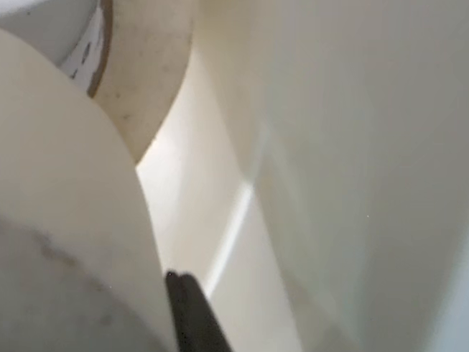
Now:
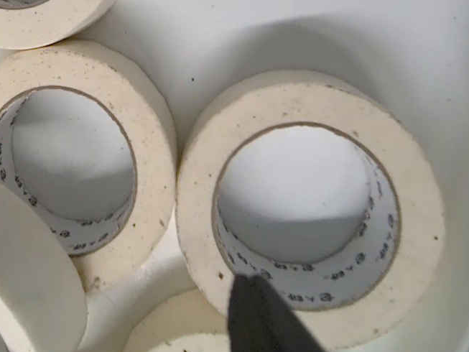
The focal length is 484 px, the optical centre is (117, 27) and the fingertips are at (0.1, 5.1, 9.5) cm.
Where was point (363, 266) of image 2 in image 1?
[88, 61]
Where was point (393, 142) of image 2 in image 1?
out of view
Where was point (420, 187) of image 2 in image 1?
out of view
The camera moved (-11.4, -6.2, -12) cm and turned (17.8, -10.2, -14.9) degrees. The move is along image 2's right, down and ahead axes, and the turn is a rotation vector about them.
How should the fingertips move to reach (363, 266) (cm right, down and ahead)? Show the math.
Same point in image 1: (88, 61)
Lens distortion: small
Corrected for the turn = (88, 61) rotated by (-17.8, 10.2, 14.9) degrees = (146, 222)
Parallax in x = 146 - 363 = -217 px
Pixels from centre = 146 - 117 = 29 px
Depth = (focal length · move right - pixels from centre · move ahead) / parallax = (484 · (-11.4) - 29 · (-12)) / (-217) = (-5517.6 - (-348)) / (-217) = -5169.6 / (-217) = 23.8 cm
Right of the camera ≈ 12.2 cm
Down from the camera ≈ 11.0 cm
From the fingertips = (right, down, depth) - fingertips = (12.2, 11.0, 23.8) - (0.1, 5.1, 9.5) = (12.1, 5.9, 14.3) cm
Would the fingertips close on that exact spot? no
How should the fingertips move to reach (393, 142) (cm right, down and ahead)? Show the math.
Same point in image 1: out of view, so can't triangulate
Depth ≈ 21.7 cm
Right of the camera ≈ 12.4 cm
Down from the camera ≈ 4.8 cm
From the fingertips = (right, down, depth) - fingertips = (12.4, 4.8, 21.7) - (0.1, 5.1, 9.5) = (12.3, -0.3, 12.2) cm
Would the fingertips close on that exact spot? no
